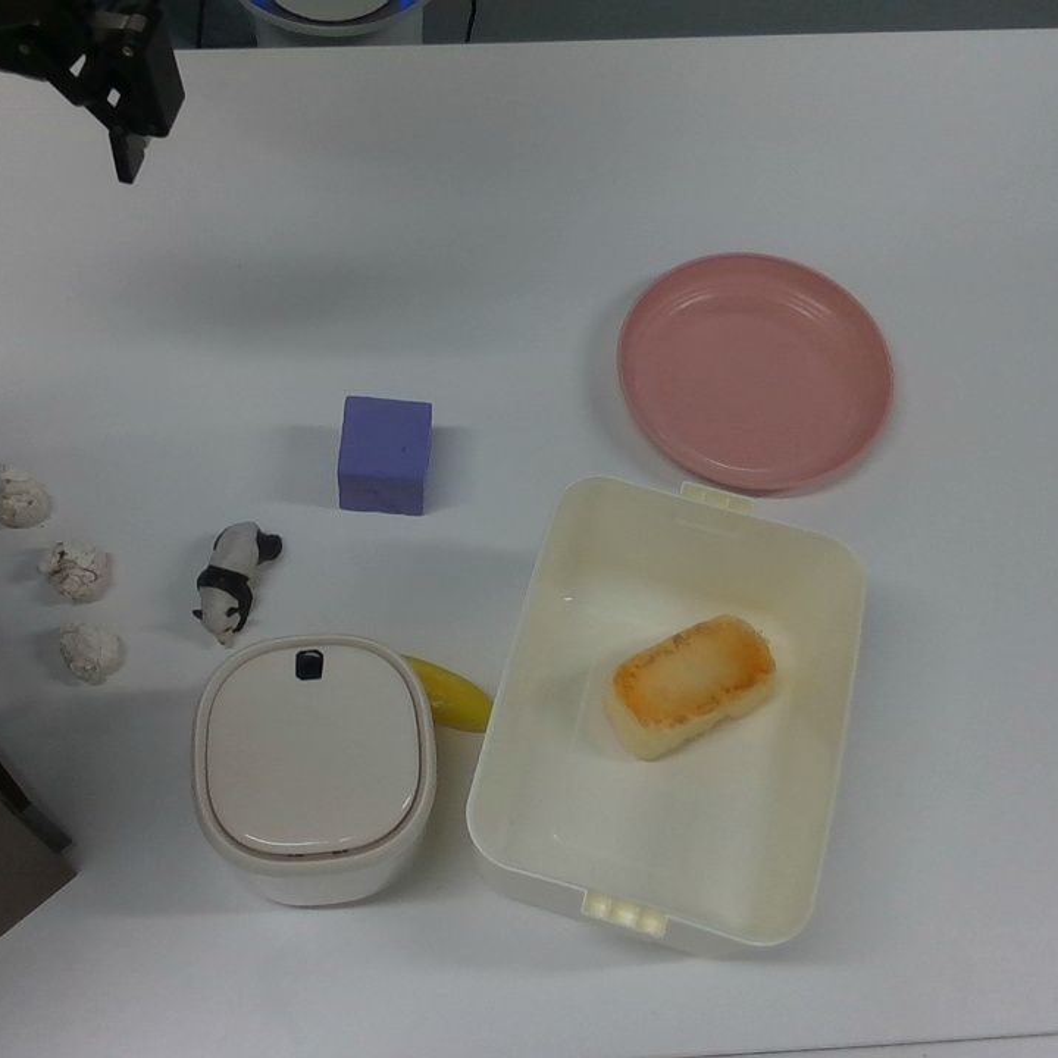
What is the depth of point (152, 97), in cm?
62.1
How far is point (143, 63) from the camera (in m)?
0.605
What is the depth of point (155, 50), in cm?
61.7
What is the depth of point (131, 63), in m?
0.604
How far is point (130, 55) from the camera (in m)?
0.599
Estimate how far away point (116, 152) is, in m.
0.665
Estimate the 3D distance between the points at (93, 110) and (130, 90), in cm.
3.0
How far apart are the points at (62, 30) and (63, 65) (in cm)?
2.3
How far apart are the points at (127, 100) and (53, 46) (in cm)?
4.8
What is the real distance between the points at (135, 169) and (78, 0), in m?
0.103
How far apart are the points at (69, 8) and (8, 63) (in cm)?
5.8
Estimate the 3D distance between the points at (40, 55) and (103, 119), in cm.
4.6
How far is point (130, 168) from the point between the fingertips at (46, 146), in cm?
5.1
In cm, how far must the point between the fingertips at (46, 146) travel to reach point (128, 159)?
5.3
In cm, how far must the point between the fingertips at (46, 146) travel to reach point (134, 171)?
5.4
